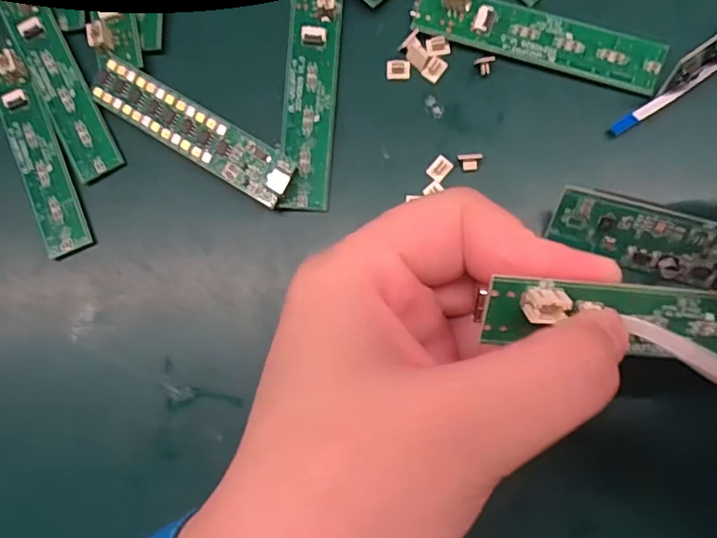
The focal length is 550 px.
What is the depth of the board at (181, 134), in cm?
19.2
